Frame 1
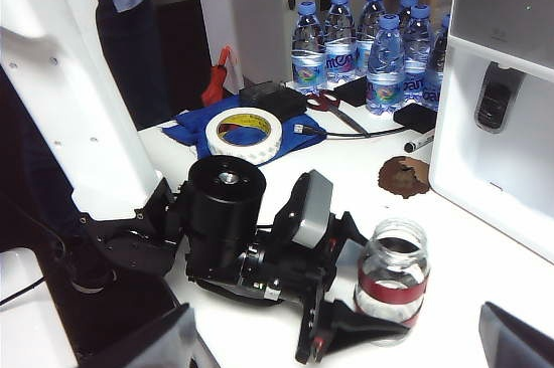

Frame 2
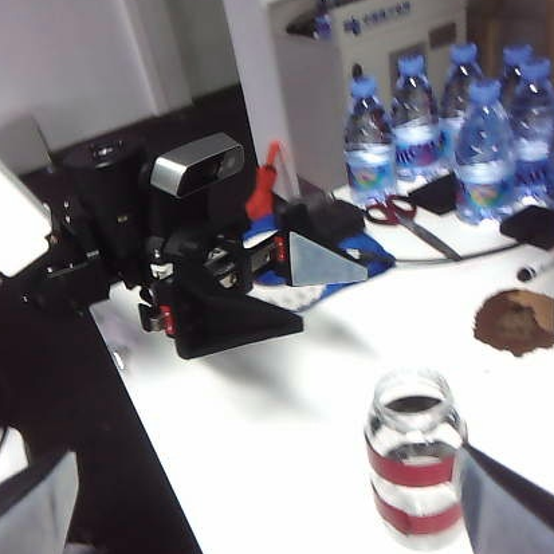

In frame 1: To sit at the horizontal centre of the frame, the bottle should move left.
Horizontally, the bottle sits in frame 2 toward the right.
